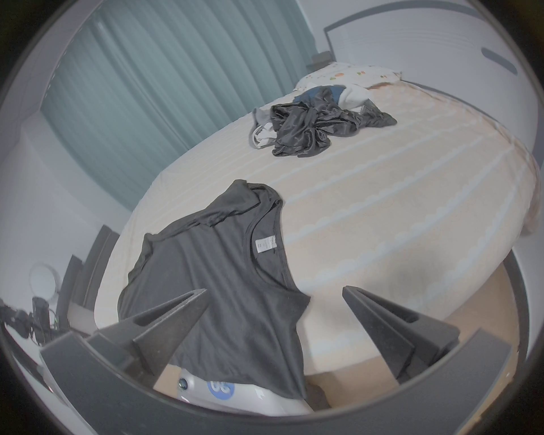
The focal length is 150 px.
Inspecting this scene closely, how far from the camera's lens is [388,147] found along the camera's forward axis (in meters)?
0.245

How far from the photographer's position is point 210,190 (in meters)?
0.440

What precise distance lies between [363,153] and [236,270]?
34.1cm

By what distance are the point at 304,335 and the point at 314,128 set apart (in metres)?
0.410

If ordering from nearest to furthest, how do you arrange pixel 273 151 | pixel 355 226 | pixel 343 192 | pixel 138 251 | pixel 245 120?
pixel 355 226 < pixel 343 192 < pixel 273 151 < pixel 138 251 < pixel 245 120

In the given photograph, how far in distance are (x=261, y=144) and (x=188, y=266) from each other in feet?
1.350

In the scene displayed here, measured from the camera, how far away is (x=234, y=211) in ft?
1.005

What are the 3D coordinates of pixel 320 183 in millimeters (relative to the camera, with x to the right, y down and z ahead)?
(93, -65, 268)

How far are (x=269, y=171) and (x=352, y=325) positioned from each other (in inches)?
13.69

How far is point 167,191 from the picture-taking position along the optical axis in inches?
27.49

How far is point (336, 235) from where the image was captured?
0.649 feet

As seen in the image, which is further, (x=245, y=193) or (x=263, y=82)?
(x=263, y=82)

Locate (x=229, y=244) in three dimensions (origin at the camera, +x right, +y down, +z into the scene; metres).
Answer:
(-0.077, 0.050, 0.263)

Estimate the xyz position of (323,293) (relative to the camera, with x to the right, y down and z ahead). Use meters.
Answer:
(0.064, 0.092, 0.162)

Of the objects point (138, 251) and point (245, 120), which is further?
point (245, 120)

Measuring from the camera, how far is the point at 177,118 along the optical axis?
1.194 m

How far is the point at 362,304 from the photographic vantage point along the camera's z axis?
0.065 metres

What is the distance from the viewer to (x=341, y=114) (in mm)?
335

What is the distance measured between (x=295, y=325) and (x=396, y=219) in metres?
0.193

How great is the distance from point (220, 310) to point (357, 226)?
237mm

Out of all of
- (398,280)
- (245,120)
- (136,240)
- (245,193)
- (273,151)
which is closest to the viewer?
(398,280)

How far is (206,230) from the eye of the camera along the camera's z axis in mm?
320

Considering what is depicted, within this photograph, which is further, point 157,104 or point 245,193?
point 157,104
